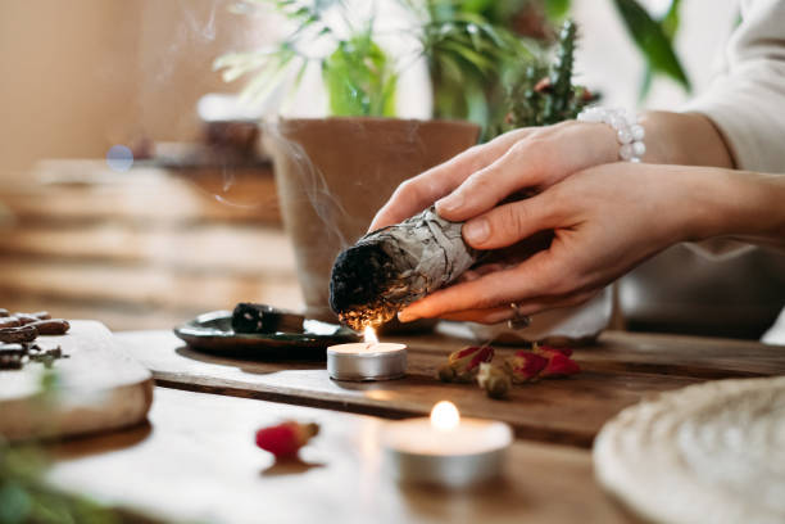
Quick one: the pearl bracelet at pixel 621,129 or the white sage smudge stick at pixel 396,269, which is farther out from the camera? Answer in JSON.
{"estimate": "pearl bracelet"}
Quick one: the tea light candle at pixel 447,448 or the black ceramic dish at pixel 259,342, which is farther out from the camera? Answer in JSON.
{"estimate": "black ceramic dish"}
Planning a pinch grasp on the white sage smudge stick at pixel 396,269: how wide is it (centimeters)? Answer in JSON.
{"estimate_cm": 3.5}
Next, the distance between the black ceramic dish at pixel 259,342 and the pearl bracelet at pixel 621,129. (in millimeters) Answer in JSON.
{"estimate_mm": 221}
